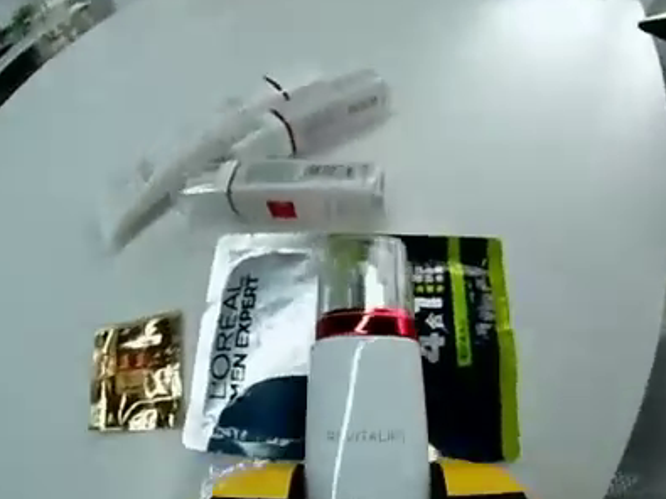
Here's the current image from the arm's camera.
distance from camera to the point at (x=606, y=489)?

In this image, the depth of the point at (x=606, y=489) is roughly 11.0 cm.

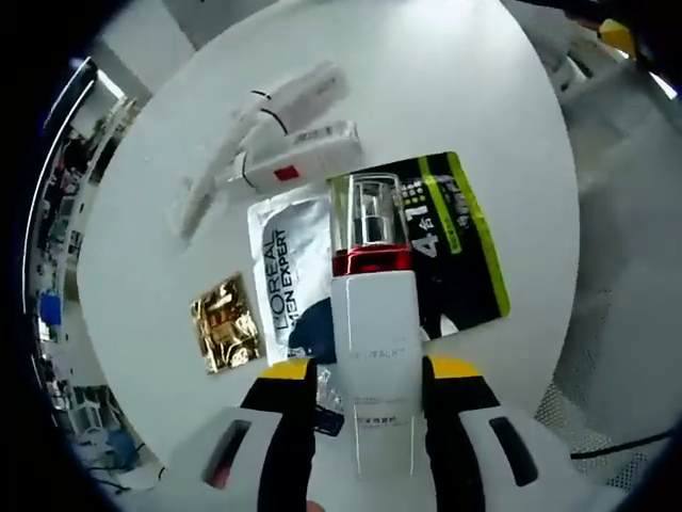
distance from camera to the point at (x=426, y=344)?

In this image, the depth of the point at (x=426, y=344) is roughly 12.4 cm.

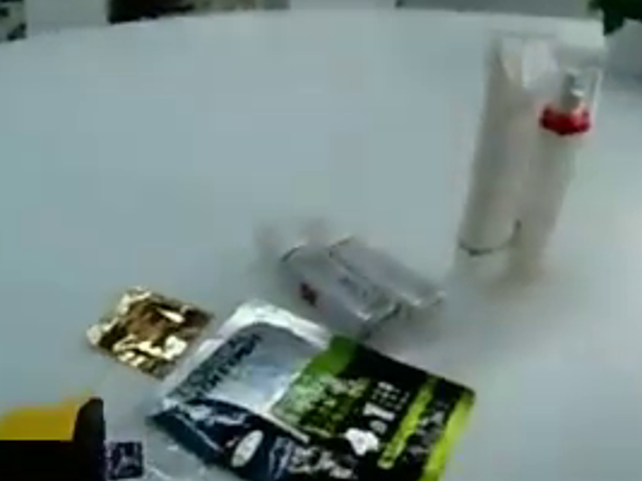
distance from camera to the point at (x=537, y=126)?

In this image, the depth of the point at (x=537, y=126) is roughly 30.7 cm.

